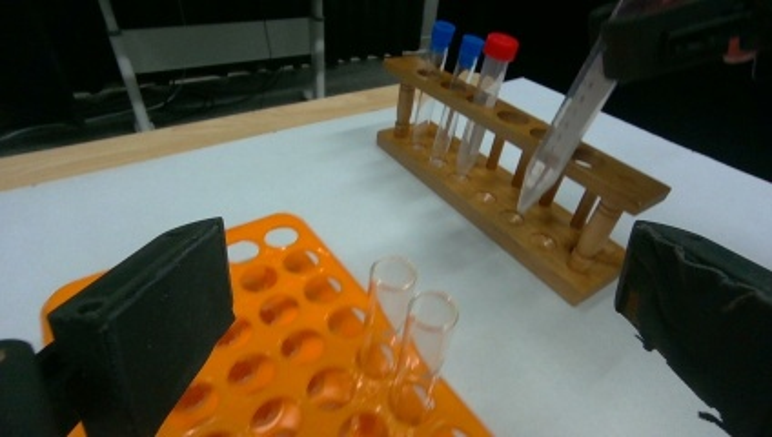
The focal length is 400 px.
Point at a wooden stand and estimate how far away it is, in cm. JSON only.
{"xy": [556, 241], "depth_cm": 28.6}
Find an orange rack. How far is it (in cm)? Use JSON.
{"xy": [272, 386], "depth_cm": 15.0}
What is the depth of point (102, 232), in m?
0.274
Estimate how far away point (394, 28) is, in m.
2.464
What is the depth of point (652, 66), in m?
0.150
